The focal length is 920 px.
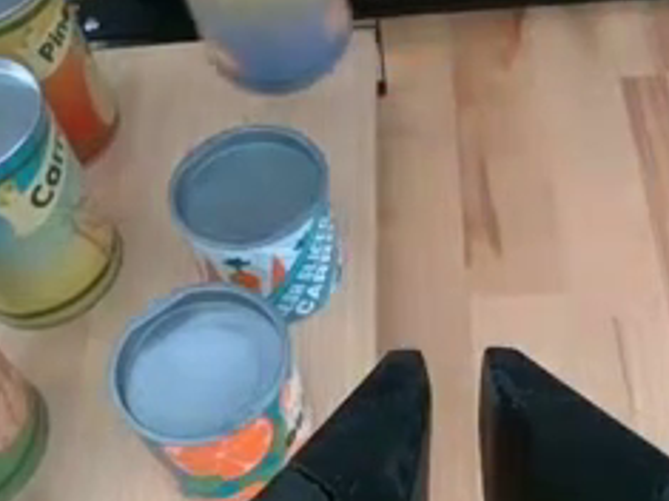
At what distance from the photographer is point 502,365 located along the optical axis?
103 millimetres

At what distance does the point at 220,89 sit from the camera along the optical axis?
48.7 cm

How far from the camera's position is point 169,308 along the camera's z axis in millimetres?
339

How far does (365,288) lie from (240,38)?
12.2cm

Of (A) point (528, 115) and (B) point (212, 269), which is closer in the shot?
(B) point (212, 269)

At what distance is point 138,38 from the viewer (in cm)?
54.7

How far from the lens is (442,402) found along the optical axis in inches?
16.22

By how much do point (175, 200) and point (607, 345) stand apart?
0.671ft

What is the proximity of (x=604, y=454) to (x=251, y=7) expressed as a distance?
1.093 feet

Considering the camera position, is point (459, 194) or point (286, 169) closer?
point (286, 169)

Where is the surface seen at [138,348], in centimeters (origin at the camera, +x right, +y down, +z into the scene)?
(-7.0, 3.5, 33.4)

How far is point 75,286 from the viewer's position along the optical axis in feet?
1.313

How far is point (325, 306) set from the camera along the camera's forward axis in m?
0.398

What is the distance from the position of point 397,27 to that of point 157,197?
201 millimetres

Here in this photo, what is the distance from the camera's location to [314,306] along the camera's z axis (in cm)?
38.9

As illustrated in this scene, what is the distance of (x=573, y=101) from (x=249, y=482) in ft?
0.943

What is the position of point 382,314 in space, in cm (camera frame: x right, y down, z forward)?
(2.3, 3.0, 44.3)

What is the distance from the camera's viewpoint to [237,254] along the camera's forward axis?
1.158 ft

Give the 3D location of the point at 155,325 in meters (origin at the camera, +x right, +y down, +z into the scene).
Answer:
(-0.065, 0.027, 0.338)

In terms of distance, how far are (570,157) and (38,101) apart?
0.272m

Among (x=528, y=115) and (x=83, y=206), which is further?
(x=528, y=115)
